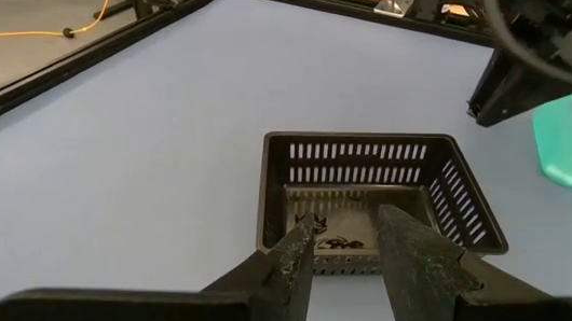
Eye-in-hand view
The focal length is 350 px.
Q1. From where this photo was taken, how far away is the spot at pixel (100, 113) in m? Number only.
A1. 0.389

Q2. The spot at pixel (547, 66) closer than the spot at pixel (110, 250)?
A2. Yes

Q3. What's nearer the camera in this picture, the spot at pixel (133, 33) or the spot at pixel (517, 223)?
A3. spot at pixel (517, 223)

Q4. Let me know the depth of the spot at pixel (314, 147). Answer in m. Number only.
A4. 0.285

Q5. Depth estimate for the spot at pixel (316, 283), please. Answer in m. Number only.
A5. 0.246

